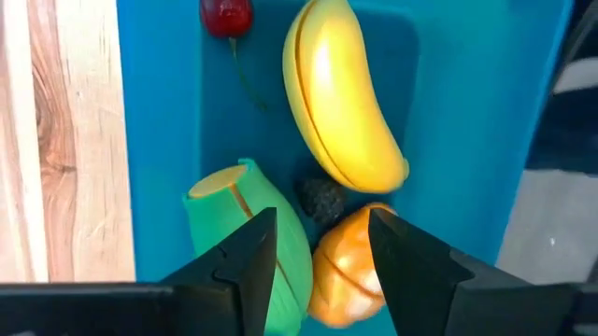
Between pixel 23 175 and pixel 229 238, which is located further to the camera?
pixel 23 175

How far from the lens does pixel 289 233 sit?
13.1 centimetres

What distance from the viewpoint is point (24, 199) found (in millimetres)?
143

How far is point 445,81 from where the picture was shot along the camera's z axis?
153 mm

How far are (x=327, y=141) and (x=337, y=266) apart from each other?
0.063 m

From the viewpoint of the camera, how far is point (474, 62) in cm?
15.0

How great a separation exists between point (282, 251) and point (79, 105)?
0.371 feet

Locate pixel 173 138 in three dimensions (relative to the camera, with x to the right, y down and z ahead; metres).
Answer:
(-0.062, -0.016, 0.146)

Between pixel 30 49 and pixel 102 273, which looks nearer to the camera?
pixel 30 49

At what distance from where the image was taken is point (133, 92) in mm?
137

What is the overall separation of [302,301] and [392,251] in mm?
68

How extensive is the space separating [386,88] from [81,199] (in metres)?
0.162

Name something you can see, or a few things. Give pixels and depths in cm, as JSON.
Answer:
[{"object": "yellow banana", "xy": [341, 98], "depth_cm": 12.0}]

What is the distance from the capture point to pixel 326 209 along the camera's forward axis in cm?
15.6

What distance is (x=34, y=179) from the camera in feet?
0.463

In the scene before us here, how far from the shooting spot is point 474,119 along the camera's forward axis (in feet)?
0.499

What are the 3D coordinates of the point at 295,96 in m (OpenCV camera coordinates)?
(-0.002, -0.030, 0.124)
